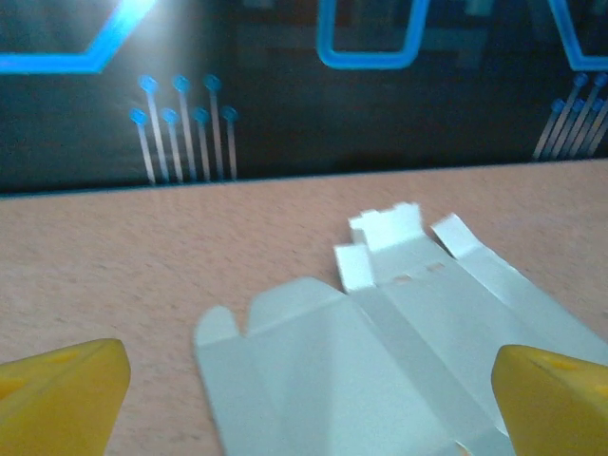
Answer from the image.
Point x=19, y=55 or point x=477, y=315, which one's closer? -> point x=477, y=315
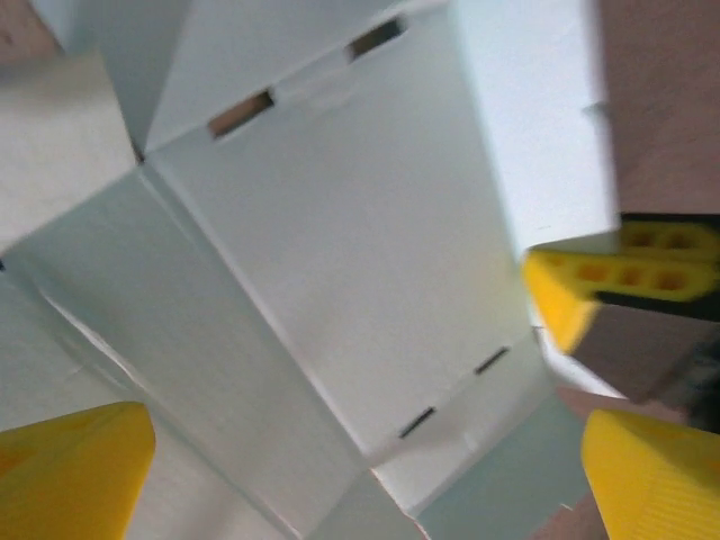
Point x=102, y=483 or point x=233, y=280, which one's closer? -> point x=102, y=483
